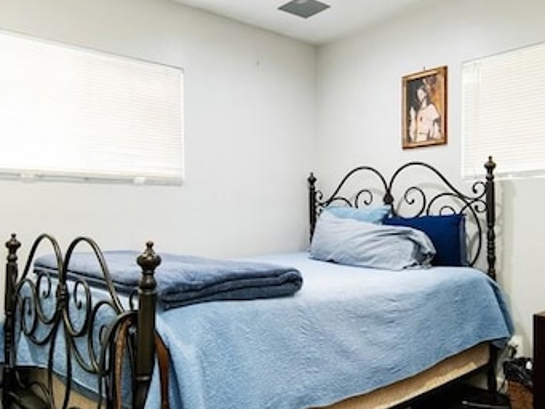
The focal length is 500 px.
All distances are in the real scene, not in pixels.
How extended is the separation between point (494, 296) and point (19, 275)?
2635 millimetres

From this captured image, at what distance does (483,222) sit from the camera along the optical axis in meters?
3.01

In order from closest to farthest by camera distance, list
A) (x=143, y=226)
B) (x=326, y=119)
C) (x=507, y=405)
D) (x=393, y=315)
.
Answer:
(x=393, y=315) → (x=507, y=405) → (x=143, y=226) → (x=326, y=119)

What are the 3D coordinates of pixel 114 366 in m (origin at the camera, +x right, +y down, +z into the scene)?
(-0.46, 0.48, 1.50)

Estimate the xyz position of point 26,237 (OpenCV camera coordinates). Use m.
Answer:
(-1.33, 0.19, 2.84)

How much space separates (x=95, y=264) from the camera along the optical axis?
83.8 inches

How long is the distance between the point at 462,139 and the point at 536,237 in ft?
2.62

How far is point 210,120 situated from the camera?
3603mm

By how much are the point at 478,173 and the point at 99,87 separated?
7.92ft

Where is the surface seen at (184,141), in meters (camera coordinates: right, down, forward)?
(-0.58, -0.42, 3.47)

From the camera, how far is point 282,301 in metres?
1.86

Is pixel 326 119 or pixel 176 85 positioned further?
pixel 326 119

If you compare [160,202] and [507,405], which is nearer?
[507,405]

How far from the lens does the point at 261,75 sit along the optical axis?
390cm

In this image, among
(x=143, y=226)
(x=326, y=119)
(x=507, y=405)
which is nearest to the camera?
(x=507, y=405)

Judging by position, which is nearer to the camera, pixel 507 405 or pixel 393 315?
pixel 393 315

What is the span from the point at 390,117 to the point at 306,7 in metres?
0.97

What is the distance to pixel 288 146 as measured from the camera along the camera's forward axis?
406 centimetres

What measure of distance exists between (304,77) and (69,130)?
1964mm

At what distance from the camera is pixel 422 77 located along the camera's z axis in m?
3.38

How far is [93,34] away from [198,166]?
3.32ft

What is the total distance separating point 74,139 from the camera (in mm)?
3038

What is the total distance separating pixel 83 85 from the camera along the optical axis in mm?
3090
